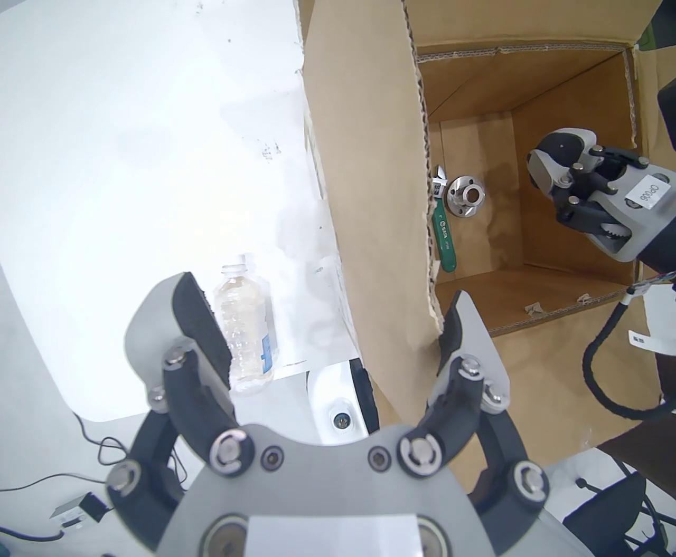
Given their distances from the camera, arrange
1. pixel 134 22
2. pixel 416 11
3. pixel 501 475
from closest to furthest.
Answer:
pixel 501 475, pixel 416 11, pixel 134 22

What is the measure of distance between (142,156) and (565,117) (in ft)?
1.691

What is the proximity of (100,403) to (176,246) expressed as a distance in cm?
27.4

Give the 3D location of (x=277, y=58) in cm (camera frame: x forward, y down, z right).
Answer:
(30.5, -28.3, -6.5)

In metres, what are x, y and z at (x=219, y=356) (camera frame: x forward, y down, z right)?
(0.103, 0.031, -0.045)

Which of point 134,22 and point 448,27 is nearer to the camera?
point 448,27

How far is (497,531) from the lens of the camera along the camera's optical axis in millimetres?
53

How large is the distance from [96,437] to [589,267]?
163.5 centimetres

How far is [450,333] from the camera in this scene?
0.342 feet

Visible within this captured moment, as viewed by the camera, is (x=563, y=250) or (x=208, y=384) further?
(x=563, y=250)

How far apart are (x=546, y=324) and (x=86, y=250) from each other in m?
0.533

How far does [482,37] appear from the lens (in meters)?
0.174

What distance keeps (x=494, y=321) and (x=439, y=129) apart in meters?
0.267

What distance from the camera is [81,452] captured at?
0.996m

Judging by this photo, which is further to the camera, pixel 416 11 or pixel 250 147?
pixel 250 147

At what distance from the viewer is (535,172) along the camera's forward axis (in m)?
0.216

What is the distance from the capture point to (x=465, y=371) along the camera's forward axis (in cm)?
8.2

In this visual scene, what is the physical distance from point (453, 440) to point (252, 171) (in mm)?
349

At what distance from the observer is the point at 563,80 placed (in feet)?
0.813

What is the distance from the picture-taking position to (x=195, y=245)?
336 mm

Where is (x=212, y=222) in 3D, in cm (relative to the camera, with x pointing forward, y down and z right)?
(33.4, -7.8, -15.6)

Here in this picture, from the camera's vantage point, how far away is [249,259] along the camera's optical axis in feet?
1.139

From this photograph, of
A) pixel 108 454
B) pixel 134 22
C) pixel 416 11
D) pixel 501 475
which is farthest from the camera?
pixel 108 454
